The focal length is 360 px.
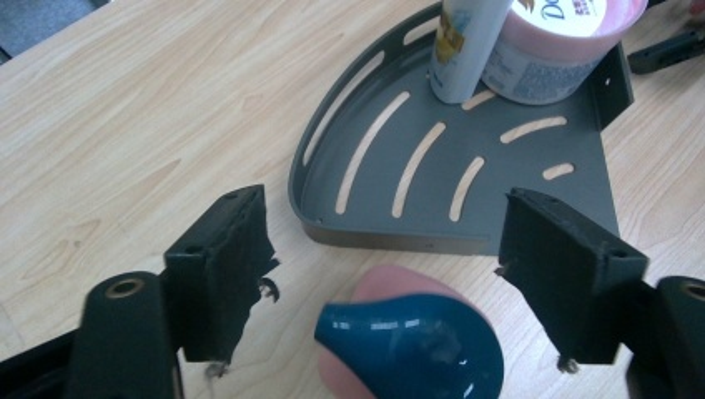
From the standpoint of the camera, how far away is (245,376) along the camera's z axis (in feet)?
0.742

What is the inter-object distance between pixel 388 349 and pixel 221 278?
45 mm

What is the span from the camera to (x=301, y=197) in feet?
0.851

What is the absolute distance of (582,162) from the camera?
0.875ft

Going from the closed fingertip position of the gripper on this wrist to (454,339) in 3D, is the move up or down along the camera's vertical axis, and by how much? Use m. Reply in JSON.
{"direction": "down", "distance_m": 0.029}

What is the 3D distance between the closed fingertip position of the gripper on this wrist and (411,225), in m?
0.146

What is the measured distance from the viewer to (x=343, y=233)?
0.226m

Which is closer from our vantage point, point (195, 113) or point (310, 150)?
point (310, 150)

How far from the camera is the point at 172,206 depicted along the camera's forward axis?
0.883 ft

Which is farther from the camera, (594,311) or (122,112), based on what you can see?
(122,112)

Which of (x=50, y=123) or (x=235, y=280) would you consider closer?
(x=235, y=280)

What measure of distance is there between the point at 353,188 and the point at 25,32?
1.527m

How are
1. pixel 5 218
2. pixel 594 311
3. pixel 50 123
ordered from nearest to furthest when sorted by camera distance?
pixel 594 311 < pixel 5 218 < pixel 50 123

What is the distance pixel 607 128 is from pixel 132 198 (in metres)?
0.369

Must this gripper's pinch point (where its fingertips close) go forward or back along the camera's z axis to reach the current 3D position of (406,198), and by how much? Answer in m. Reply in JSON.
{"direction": "forward", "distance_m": 0.149}

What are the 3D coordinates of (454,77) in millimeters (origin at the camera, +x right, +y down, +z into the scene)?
(74, -89, 261)

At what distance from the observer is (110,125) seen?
0.976 feet

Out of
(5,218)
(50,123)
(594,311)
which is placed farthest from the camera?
(50,123)

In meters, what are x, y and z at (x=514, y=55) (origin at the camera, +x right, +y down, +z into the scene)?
(0.112, -0.100, 0.249)

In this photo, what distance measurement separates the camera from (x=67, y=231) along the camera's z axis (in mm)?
266

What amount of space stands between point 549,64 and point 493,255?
0.441 ft

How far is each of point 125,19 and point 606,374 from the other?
1.573ft

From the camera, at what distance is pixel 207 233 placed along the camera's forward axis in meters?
0.077

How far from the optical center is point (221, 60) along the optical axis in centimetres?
31.7

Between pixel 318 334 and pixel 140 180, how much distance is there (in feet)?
0.807

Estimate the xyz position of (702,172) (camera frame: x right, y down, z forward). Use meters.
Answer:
(0.255, -0.020, 0.262)

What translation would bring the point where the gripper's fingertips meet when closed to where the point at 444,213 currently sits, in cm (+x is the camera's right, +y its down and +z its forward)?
(5.6, 0.2, 14.4)
